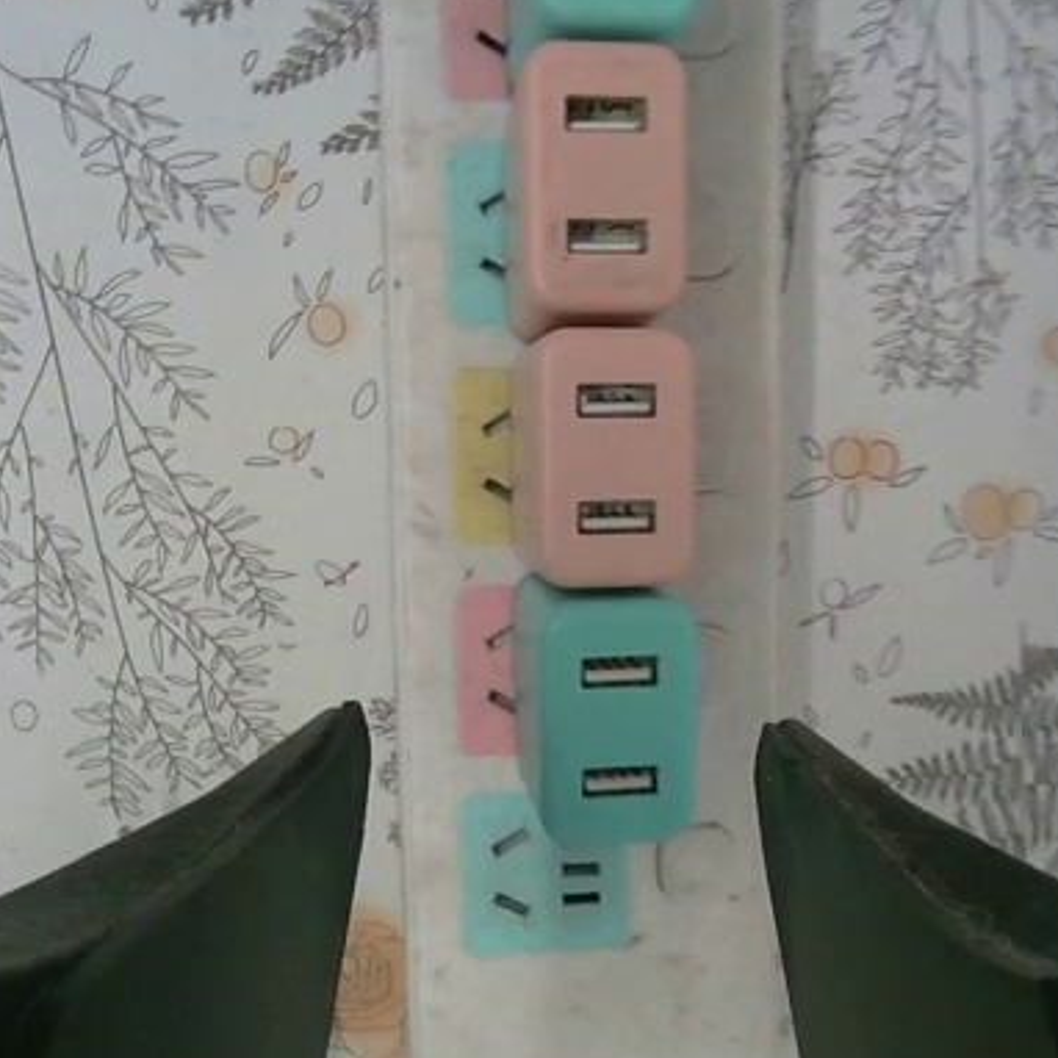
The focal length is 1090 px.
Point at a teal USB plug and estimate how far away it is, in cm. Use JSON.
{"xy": [607, 679], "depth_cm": 17.3}
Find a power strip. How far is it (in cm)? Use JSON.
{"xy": [619, 1017], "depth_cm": 22.7}
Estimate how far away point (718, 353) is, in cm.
21.5
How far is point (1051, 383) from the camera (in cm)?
25.7
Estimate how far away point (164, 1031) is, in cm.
7.8
